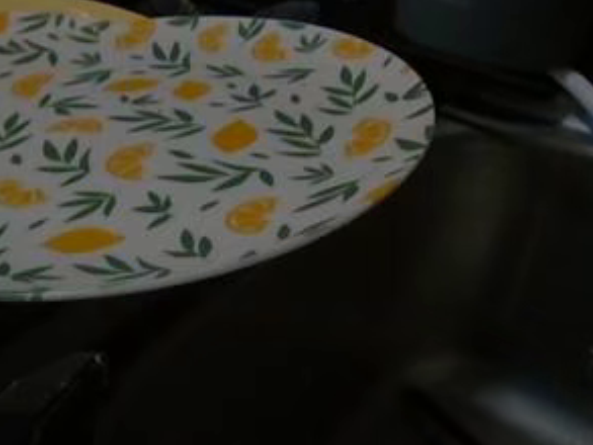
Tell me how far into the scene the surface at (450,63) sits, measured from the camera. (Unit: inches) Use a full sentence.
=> From the lens, the surface at (450,63) is about 18.2 inches away.
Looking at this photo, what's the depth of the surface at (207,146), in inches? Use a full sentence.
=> From the viewpoint of this photo, the surface at (207,146) is 10.6 inches away.
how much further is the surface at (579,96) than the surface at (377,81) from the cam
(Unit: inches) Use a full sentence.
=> From the viewpoint, the surface at (579,96) is farther than the surface at (377,81) by approximately 6.2 inches.
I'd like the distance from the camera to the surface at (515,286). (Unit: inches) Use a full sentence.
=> The surface at (515,286) has a depth from the camera of 18.0 inches.
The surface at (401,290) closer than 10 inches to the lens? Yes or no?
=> no
